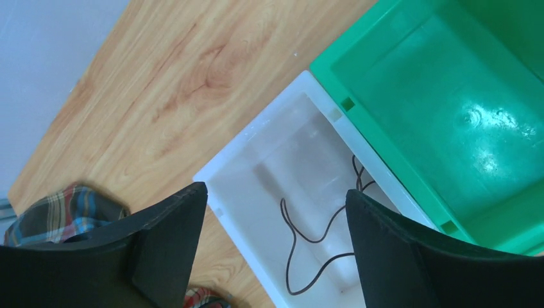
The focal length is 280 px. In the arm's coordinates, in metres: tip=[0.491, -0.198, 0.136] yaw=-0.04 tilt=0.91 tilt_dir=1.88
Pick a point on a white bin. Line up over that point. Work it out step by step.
White bin: pixel (256, 128)
Spot straight below the gripper: (327, 173)
Gap right in the picture ≈ -0.030 m
Gap up in the picture ≈ 0.037 m
Picture right, in the arm's axes = (cos(yaw), sin(yaw)) = (cos(-0.04), sin(-0.04)) = (0.999, -0.040)
Picture up, in the arm's axes = (-sin(yaw), cos(yaw)) = (0.040, 0.999)
Move = gap right * picture right + gap up * picture up = -0.030 * (0.999, -0.040) + 0.037 * (0.040, 0.999) = (-0.028, 0.038) m
Goal = tip + move = (0.491, -0.198) + (-0.028, 0.038) = (0.463, -0.160) m
Length of the move = sqrt((-0.028)^2 + 0.038^2) = 0.047 m
Lined up before moving (within 0.02 m)? 0.047 >= 0.02, so no
